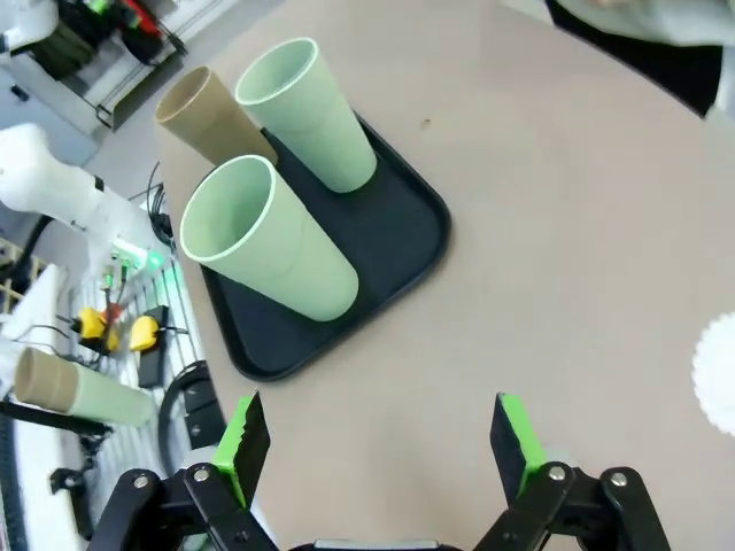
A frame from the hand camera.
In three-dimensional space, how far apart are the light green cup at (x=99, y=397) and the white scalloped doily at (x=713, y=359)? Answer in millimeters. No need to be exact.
about 766 millimetres
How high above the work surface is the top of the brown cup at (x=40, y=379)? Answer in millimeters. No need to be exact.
about 99 millimetres
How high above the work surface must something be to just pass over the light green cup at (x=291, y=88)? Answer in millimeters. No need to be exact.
about 160 millimetres
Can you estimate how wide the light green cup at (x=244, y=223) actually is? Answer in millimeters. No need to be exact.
about 74 millimetres
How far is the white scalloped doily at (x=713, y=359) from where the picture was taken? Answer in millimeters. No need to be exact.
about 244 millimetres
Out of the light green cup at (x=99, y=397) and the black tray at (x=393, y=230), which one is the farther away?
the light green cup
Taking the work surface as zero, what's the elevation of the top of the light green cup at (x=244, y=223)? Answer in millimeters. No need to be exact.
about 160 millimetres
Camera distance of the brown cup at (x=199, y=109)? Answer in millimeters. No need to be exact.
about 385 millimetres
